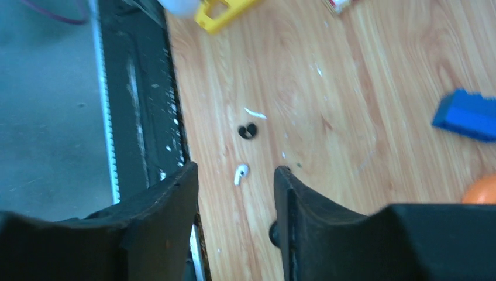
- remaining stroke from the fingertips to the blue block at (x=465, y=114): 11.8 cm
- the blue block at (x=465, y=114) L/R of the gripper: right
